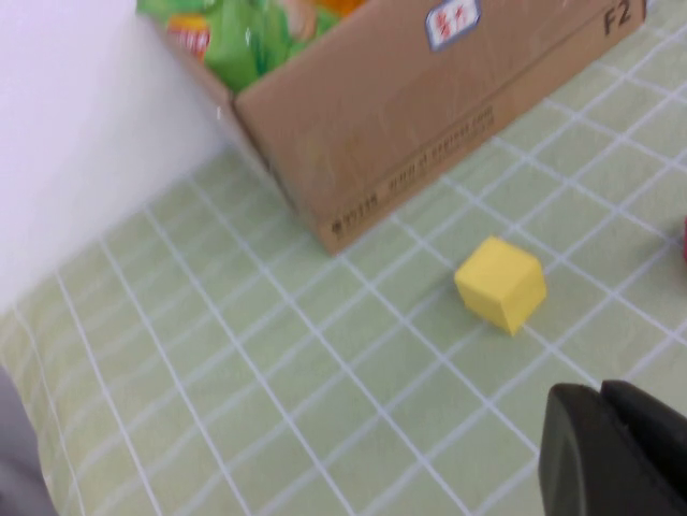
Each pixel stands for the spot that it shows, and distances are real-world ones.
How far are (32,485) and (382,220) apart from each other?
481 millimetres

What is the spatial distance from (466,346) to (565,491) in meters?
0.302

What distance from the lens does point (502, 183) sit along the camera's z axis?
46.4 centimetres

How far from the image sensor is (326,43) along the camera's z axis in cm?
37.0

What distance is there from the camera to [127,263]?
0.568 metres

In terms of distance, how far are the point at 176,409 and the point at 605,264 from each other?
0.970ft

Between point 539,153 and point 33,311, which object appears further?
point 33,311

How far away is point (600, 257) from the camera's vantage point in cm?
40.0

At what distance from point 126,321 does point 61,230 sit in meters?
0.132

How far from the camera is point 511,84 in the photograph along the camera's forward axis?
18.40 inches

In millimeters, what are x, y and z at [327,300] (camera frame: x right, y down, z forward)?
(-8, 24, 458)

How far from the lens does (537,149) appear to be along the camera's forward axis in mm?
472

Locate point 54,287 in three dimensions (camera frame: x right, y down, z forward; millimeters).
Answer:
(-256, 19, 585)

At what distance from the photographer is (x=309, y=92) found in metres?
0.381

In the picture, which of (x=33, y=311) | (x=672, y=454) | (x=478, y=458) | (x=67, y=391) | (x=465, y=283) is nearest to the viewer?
(x=672, y=454)

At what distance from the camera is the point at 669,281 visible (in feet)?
1.228

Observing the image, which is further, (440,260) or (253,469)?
(440,260)

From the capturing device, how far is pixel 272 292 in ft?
1.584

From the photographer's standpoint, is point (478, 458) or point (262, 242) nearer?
point (478, 458)

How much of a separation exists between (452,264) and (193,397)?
0.199m

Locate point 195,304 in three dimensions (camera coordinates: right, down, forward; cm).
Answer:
(-11.2, 3.0, 50.5)

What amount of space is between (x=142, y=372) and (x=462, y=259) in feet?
0.811

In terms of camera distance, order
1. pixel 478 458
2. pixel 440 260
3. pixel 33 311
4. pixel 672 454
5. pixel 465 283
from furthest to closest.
pixel 33 311 → pixel 440 260 → pixel 465 283 → pixel 478 458 → pixel 672 454
